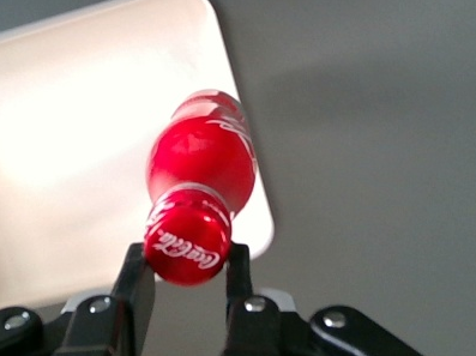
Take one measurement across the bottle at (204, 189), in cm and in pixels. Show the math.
True size ≈ 4.1 cm
Edges: (147, 167), (244, 205)
Size in pixels = sqrt((244 - 147)^2 + (205 - 167)^2) = 104 px
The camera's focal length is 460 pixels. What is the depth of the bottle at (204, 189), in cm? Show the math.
Distance from the camera = focal length * true size / size in pixels = 460 * 4.1 / 104 = 18.1 cm
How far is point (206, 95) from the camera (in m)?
0.285
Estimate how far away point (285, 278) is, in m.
0.450
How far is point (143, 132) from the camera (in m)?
0.431
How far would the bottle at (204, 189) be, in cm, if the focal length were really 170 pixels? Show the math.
Distance from the camera = focal length * true size / size in pixels = 170 * 4.1 / 104 = 6.7 cm
